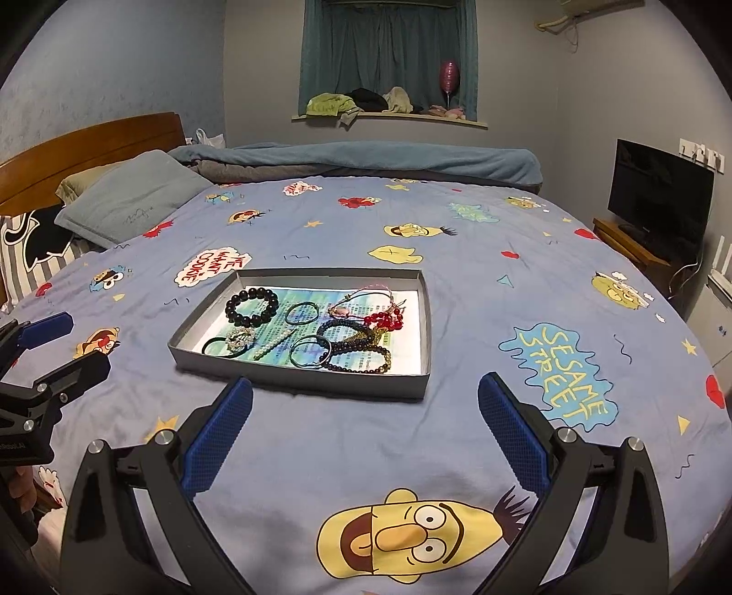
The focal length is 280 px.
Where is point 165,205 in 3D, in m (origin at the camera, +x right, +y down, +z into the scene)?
(-0.748, -0.360, 0.832)

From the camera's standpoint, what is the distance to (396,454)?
0.662ft

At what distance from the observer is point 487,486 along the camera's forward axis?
0.167m

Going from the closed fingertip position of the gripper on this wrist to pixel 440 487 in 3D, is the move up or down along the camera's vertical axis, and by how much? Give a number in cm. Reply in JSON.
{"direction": "down", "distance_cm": 10.7}

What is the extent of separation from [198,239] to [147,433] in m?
0.564

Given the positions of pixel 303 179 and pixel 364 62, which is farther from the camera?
pixel 364 62

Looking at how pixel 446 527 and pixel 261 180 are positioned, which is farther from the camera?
pixel 261 180

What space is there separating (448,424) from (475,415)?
0.028 m

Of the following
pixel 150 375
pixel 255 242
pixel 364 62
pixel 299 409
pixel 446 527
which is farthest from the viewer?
pixel 364 62

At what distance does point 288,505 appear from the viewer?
16.7cm

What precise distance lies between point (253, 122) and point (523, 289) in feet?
8.311

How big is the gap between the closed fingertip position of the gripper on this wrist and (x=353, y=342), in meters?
0.189

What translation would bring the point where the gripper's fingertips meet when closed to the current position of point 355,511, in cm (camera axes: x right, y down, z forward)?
(-0.6, 12.0, 3.7)

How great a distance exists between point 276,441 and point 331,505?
0.075 m

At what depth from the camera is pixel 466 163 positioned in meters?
1.054

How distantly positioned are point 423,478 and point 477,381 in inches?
4.75

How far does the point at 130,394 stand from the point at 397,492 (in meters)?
0.312

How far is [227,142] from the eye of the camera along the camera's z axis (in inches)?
82.32

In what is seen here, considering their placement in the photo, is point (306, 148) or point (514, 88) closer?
point (306, 148)

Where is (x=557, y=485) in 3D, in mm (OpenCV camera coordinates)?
(47, 44, 44)

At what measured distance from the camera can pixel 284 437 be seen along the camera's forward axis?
8.58 inches

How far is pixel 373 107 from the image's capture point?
6.419 feet

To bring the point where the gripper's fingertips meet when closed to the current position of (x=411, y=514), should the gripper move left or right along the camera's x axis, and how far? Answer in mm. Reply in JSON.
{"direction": "right", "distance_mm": 35}

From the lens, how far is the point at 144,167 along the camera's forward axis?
2.841ft

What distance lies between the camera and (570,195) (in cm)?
161.4

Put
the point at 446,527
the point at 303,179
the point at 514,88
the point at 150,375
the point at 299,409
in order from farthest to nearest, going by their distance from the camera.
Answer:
the point at 514,88
the point at 303,179
the point at 150,375
the point at 299,409
the point at 446,527

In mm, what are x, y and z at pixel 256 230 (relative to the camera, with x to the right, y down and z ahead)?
(-263, -172, 653)
